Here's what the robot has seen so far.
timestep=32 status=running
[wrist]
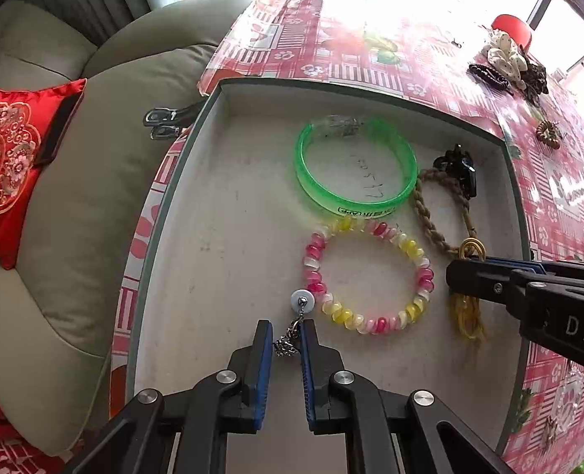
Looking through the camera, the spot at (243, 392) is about 6.9 cm away.
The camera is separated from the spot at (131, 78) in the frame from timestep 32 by 32.1 cm.
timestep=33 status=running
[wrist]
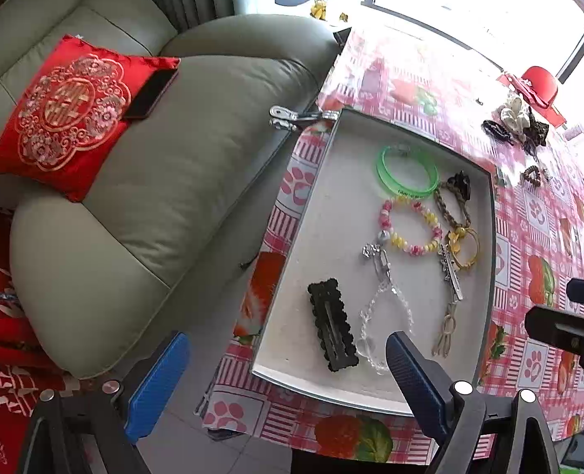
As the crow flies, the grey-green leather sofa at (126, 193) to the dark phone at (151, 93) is 25.3 cm.
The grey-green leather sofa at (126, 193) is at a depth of 38.0 cm.
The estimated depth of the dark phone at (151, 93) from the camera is 44.5 cm.
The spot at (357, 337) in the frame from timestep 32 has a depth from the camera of 12.4 cm.
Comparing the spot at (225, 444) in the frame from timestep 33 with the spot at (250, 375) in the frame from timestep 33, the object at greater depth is the spot at (225, 444) in the frame from timestep 33.
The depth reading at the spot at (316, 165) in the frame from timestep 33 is 28.0 cm.
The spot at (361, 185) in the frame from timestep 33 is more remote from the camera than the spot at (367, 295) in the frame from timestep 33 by 4.2 cm.
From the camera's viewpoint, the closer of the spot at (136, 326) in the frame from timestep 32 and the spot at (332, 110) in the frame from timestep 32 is the spot at (136, 326) in the frame from timestep 32.
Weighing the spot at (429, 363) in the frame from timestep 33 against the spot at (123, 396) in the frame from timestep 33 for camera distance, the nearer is the spot at (123, 396) in the frame from timestep 33.
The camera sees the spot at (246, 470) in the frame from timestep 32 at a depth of 10.0 cm.
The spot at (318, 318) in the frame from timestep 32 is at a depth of 12.7 cm.
